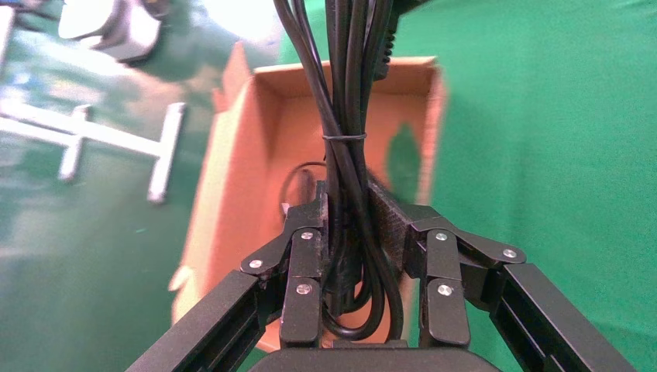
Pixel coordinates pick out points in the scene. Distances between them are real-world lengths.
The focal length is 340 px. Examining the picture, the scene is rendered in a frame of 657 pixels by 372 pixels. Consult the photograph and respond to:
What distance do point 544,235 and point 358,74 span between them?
21.0cm

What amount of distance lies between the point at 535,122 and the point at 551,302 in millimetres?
217

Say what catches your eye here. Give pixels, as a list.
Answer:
- thick black looped power cord (345,155)

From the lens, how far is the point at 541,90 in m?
0.262

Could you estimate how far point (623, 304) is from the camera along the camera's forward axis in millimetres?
223

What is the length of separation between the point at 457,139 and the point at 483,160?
2.8cm

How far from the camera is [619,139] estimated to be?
0.772 ft

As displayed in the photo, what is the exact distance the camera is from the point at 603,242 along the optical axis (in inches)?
9.16

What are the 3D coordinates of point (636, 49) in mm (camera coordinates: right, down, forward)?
(217, -100, 237)

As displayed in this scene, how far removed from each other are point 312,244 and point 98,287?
21.11 inches

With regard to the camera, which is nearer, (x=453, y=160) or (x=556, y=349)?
(x=556, y=349)

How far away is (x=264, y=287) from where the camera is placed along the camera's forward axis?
10.3cm

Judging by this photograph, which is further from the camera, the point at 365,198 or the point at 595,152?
the point at 595,152

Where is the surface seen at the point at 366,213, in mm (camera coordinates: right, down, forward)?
(16, 10, 146)

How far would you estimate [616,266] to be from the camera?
0.747 feet

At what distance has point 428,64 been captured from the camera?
0.853 ft

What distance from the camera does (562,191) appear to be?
0.248 m

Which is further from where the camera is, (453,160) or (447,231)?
(453,160)
